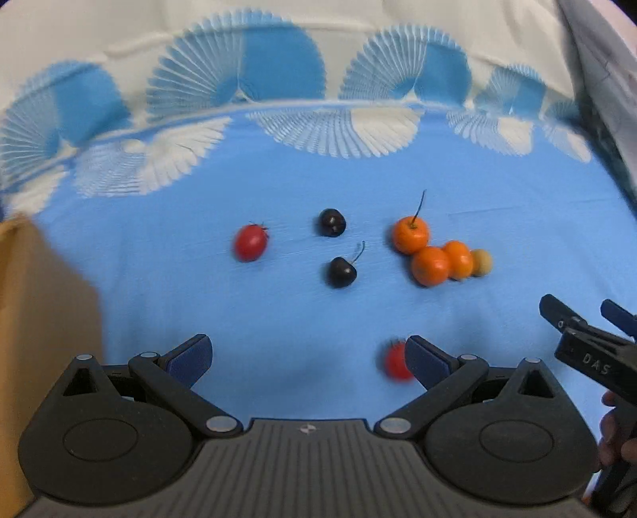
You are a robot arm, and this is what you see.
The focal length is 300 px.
Q1. Which way in the image should the dark cherry located at (333, 223) be dragged so it ends up nearer the pale yellow fruit located at (483, 261), left or right?
A) right B) left
A1. A

Q2. Is the x-value of the pale yellow fruit located at (483, 261) larger than that of the red cherry tomato located at (251, 242) in the image?
A) yes B) no
A2. A

Q3. If every pixel's y were replaced by height minus y, which side would the cardboard box located at (65, 301) land on, left or right?
A) right B) left
A3. B

